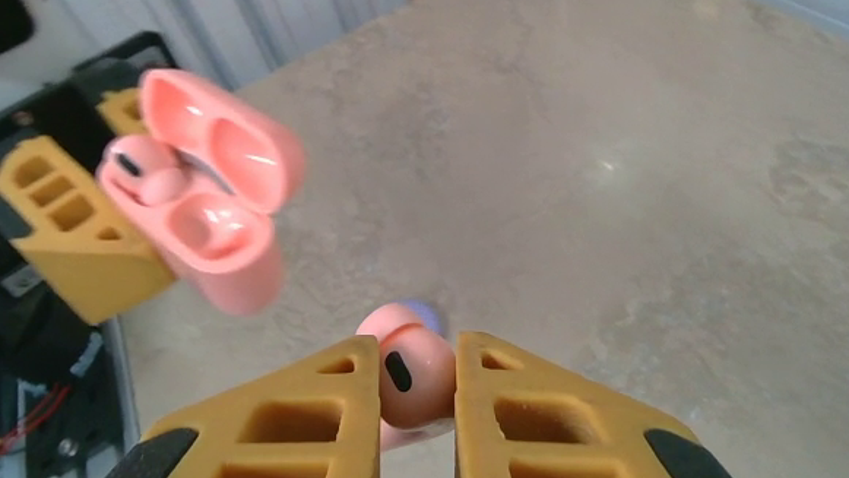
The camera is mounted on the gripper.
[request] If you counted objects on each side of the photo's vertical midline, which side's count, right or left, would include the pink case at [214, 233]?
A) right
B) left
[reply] B
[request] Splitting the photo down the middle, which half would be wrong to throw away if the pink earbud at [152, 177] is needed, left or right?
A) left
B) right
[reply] A
